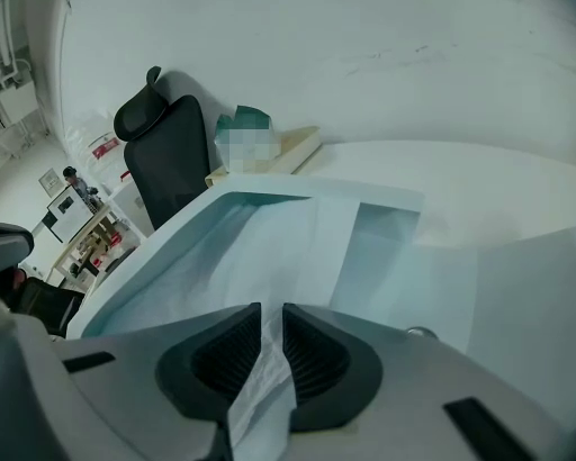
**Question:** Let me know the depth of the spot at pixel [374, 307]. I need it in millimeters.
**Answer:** 119 mm

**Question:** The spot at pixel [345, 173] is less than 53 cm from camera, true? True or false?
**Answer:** True

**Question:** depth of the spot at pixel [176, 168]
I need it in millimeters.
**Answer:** 483 mm

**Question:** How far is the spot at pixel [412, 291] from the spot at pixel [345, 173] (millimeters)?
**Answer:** 198 mm

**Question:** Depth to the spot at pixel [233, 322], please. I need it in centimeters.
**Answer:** 8.1 cm

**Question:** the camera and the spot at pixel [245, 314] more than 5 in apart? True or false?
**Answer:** False

